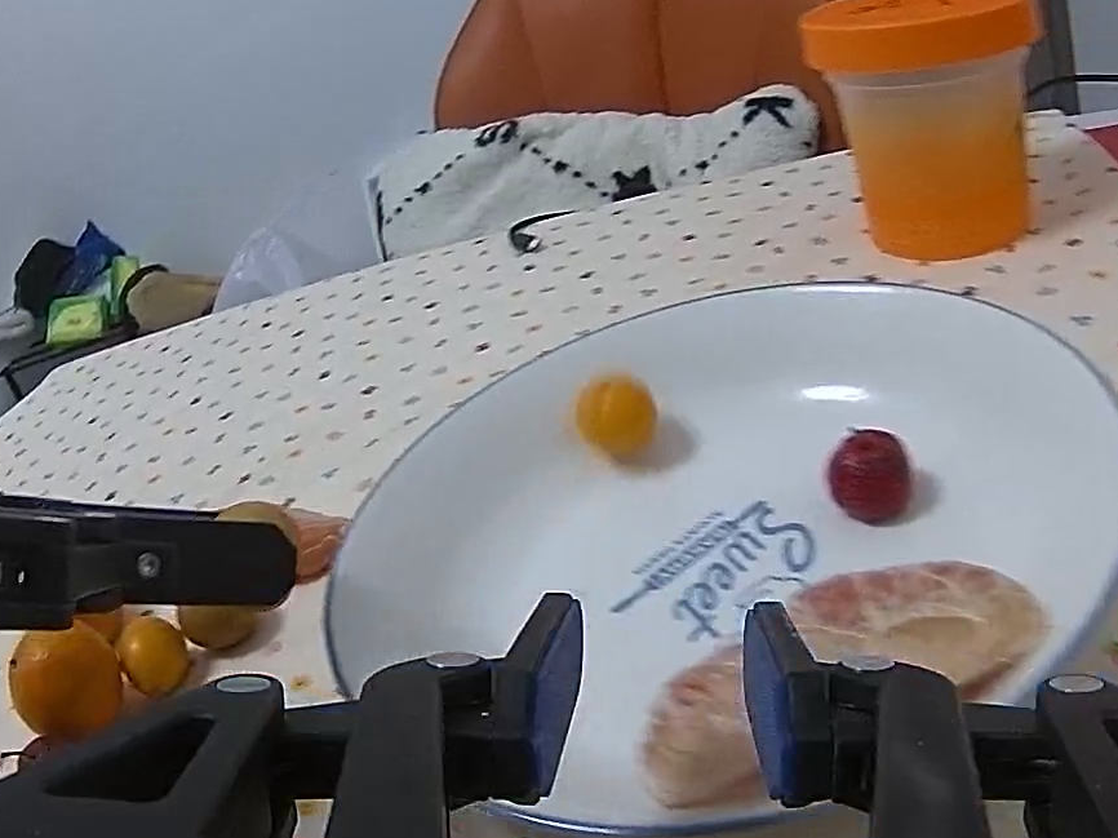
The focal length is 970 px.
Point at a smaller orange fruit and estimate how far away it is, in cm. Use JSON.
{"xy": [613, 412], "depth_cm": 29.8}
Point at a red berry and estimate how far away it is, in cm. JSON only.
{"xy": [872, 470], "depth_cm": 25.1}
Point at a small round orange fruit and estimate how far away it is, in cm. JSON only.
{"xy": [61, 674], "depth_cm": 24.3}
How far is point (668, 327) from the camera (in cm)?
32.3
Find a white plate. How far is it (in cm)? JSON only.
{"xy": [498, 511], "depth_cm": 29.1}
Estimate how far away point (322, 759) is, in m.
0.086
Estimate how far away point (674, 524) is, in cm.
28.1
